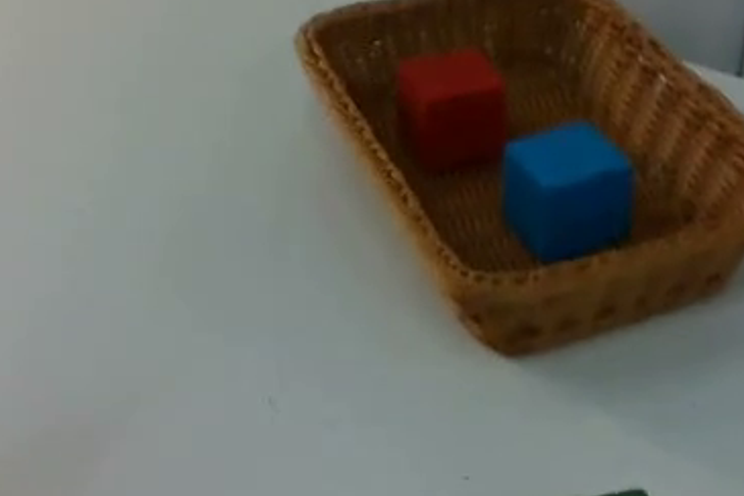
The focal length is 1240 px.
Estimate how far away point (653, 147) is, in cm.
71.1
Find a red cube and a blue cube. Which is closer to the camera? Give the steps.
Red cube: at (453, 92), depth ≈ 69.5 cm
Blue cube: at (571, 184), depth ≈ 62.4 cm
Depths: 62.4 < 69.5
Answer: blue cube
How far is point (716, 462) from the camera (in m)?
0.565
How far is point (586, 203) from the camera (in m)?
0.634
